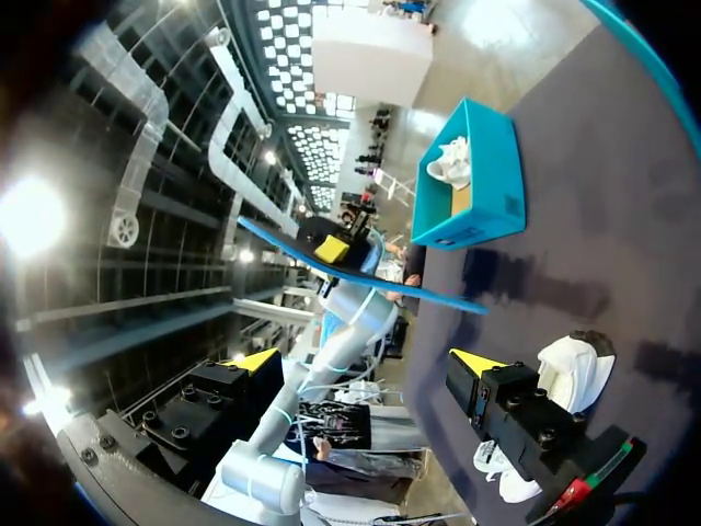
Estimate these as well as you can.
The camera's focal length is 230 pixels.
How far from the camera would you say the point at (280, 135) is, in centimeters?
658.2 centimeters.

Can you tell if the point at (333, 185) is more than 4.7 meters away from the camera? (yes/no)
Yes.

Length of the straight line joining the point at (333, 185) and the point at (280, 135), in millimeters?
2676 millimeters.

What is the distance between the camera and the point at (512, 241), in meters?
0.423 meters.

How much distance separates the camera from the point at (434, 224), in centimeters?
73.3 centimeters.

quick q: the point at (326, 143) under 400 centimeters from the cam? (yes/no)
No.

